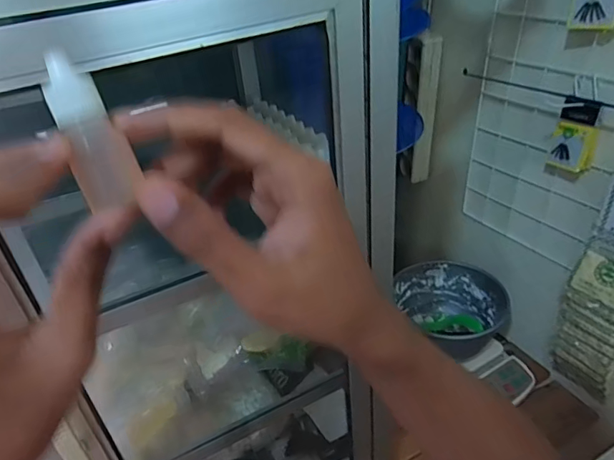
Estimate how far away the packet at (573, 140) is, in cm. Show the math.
Edges: (584, 98), (567, 173)
Physical size ~ 10.7 cm
Size in the image = sqrt((584 - 567)**2 + (173 - 98)**2) = 77 px
Focal length ~ 460 px
Depth = focal length * physical size / size in the image = 460 * 10.7 / 77 = 63.9 cm
